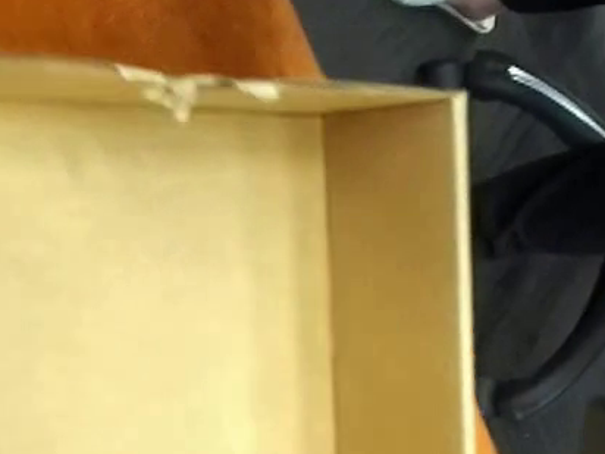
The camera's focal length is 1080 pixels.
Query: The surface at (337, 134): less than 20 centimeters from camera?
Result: No
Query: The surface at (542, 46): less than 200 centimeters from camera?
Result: Yes
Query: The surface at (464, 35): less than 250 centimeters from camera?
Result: Yes
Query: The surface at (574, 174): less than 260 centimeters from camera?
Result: Yes
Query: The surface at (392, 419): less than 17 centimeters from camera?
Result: No
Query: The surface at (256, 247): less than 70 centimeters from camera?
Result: Yes
